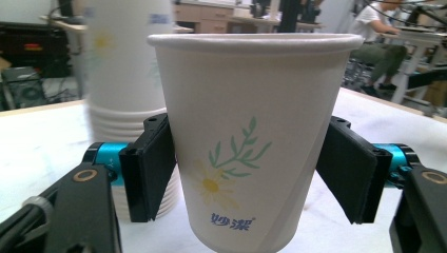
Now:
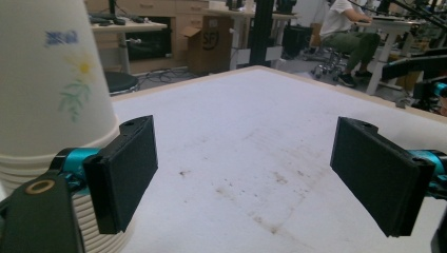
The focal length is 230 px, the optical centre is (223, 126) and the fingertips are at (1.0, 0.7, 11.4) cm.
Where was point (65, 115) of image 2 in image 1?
[151, 81]
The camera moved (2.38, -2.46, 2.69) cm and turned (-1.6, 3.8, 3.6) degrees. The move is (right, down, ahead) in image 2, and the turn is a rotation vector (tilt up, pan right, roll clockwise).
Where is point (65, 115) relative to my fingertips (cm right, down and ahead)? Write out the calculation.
Match in image 1: (151, 81)
Lens distortion: small
Without the rotation = (151, 81) rotated by (1.6, -3.8, -3.6) degrees = (130, 78)
Disparity in x = 130 - 65 = 65 px
Pixels from centre = 130 - 223 = -93 px
Depth = (focal length · move right - pixels from centre · move ahead) / disparity = (230 · 2.38 - (-93) · 2.69) / 65 = (547.4 - (-250.17)) / 65 = 797.57 / 65 = 12.3 cm
Right of the camera = (x - centre x) · depth / focal length = (65 - 223) · 12.3 / 230 = -8.4 cm
Down from the camera = (y - centre y) · depth / focal length = (115 - 126) · 12.3 / 230 = -0.6 cm
Offset = (right, down, depth) - fingertips = (-8.4, -0.6, 12.3) - (1.0, 0.7, 11.4) = (-9.4, -1.3, 0.9) cm
Between the fingers? no
